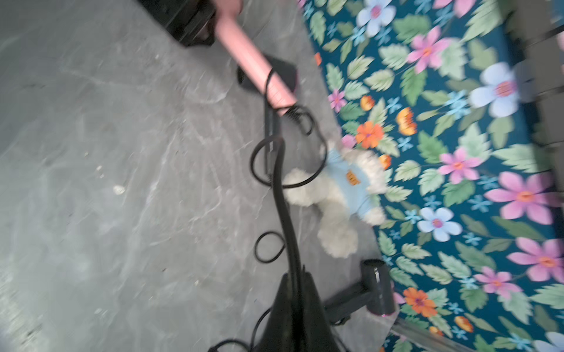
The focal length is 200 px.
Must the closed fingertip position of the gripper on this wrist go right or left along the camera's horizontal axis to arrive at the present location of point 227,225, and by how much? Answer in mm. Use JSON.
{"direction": "left", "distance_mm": 118}

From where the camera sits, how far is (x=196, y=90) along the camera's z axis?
0.371 metres

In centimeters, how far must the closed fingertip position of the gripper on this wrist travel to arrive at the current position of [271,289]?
35.3

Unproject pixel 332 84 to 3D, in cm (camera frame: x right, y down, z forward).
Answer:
(12.5, -23.9, 58.8)

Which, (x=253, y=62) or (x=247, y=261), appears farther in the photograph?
(x=247, y=261)

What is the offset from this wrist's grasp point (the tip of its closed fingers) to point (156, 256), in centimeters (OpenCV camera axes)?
(-20.5, 7.1, 20.4)

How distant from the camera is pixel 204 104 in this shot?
375 millimetres

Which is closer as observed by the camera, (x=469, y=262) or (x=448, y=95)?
(x=448, y=95)

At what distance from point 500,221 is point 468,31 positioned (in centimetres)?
35.3

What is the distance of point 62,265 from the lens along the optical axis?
245 millimetres

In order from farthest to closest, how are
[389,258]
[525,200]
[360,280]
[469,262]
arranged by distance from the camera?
1. [389,258]
2. [360,280]
3. [469,262]
4. [525,200]

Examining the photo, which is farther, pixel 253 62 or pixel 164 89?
pixel 164 89

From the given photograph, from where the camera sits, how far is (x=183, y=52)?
1.207 feet

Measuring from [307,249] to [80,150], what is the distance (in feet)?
1.409

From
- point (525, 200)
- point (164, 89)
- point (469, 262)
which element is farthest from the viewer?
point (469, 262)

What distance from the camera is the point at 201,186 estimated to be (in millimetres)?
351

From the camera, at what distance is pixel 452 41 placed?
380 millimetres

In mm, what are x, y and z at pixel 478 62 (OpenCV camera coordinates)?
(343, -187, 362)

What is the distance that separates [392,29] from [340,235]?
436 mm

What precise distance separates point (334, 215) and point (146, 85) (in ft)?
1.325

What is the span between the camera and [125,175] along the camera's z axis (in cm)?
29.3

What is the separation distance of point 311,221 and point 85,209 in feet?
1.322

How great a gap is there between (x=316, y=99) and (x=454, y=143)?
1.113 feet

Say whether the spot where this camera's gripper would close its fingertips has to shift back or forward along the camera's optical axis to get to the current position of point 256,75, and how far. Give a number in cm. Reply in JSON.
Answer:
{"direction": "forward", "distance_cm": 21.1}

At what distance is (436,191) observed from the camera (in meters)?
0.473

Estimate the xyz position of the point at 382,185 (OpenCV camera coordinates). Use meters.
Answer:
(0.239, 0.034, 0.516)

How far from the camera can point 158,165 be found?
318 mm
